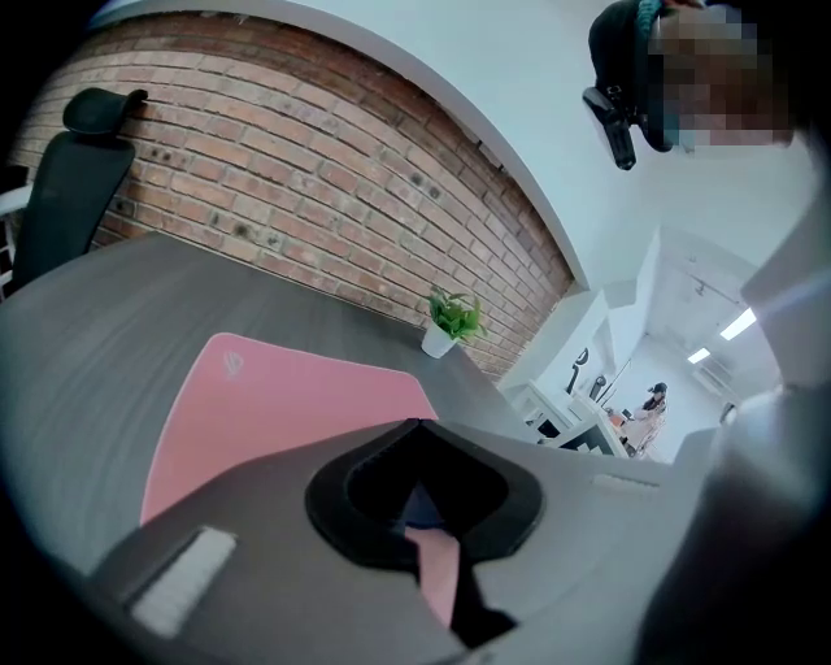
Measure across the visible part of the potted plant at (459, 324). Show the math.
Actual size ≈ 15.2 cm
Endpoints: (432, 321), (483, 327)
Size in pixels = sqrt((483 - 432)^2 + (327 - 321)^2) = 51 px
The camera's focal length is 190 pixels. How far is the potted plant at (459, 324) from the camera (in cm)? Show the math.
Distance from the camera = focal length * actual size / size in pixels = 190 * 15.2 / 51 = 56.6 cm
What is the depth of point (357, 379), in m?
0.340
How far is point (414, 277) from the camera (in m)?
0.669
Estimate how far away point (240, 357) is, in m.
0.226
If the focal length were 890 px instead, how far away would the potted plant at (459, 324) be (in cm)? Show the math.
Distance from the camera = focal length * actual size / size in pixels = 890 * 15.2 / 51 = 265.3 cm
